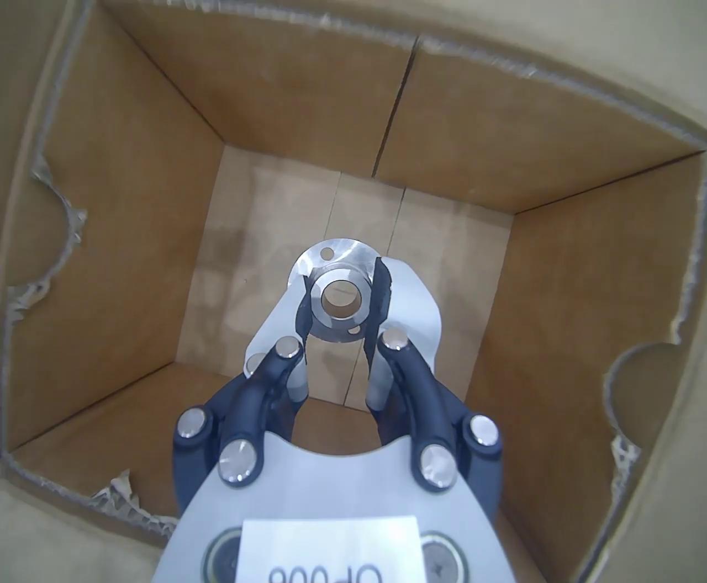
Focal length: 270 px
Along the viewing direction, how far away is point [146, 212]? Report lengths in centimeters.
17.5 cm
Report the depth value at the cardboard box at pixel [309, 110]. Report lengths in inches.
6.5 in
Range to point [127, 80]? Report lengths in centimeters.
13.1 cm
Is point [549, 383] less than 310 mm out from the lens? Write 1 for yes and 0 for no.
1
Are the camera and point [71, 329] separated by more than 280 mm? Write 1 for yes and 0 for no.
0
